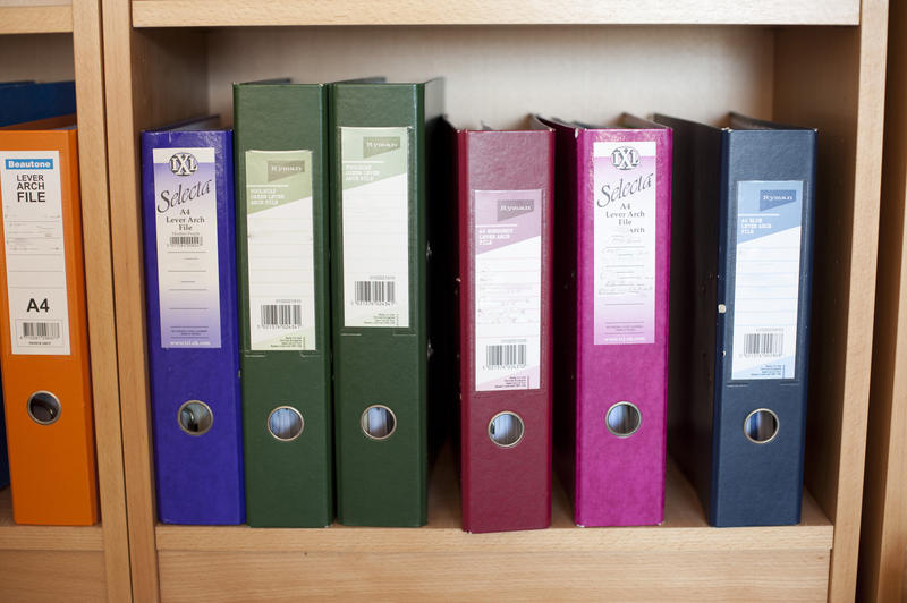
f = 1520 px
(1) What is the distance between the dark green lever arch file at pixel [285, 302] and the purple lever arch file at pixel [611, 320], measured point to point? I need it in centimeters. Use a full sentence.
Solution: The Euclidean distance from the dark green lever arch file at pixel [285, 302] to the purple lever arch file at pixel [611, 320] measures 25.7 centimeters.
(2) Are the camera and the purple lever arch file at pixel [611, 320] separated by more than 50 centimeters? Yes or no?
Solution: Yes
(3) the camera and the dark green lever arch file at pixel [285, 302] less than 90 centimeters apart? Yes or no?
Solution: No
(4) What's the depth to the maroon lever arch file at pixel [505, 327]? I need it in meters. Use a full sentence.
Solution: The z-distance from the camera to the maroon lever arch file at pixel [505, 327] is 1.191 meters.
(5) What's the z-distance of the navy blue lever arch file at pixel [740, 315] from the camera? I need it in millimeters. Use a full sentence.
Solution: From where the picture was taken, the navy blue lever arch file at pixel [740, 315] is about 1195 millimeters away.
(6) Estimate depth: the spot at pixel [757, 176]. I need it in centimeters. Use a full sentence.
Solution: The estimated depth of the spot at pixel [757, 176] from the camera is 118.0 centimeters.
